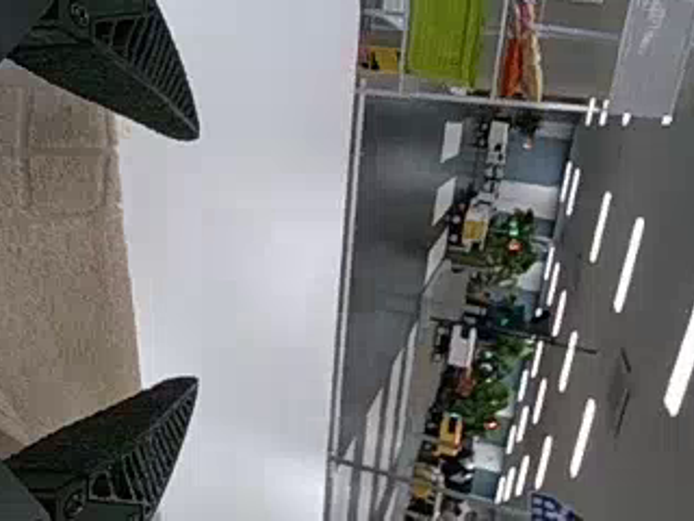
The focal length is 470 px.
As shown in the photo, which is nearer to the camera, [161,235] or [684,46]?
[161,235]

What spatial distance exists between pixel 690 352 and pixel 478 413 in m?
6.214

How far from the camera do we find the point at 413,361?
6938 millimetres

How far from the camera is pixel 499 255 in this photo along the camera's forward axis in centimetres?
911.0

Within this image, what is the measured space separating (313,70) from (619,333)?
260.77 inches

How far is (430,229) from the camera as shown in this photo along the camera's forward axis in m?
6.575

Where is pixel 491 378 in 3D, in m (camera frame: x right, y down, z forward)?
(2.994, 2.446, 9.503)

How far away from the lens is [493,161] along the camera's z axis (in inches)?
382.17

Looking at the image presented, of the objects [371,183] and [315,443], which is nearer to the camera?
[315,443]

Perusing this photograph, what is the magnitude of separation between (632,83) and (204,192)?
149.2 cm

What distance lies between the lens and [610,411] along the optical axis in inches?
223.95

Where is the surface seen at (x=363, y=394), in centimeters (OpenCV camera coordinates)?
(16.6, 127.6, 450.0)

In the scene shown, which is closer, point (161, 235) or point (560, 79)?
point (161, 235)

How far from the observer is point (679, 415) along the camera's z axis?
3.741 m

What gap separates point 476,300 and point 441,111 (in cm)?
461.3

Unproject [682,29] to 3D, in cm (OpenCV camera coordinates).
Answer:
(98.1, -67.8, 128.5)

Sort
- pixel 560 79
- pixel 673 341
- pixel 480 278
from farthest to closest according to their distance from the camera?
1. pixel 480 278
2. pixel 673 341
3. pixel 560 79

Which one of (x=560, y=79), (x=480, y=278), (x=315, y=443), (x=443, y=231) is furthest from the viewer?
(x=480, y=278)

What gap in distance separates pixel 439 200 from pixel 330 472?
4361 millimetres

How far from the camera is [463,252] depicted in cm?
911.2

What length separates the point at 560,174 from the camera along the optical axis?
9.348 m

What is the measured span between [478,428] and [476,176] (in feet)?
17.102

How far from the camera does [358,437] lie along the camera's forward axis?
15.035 feet
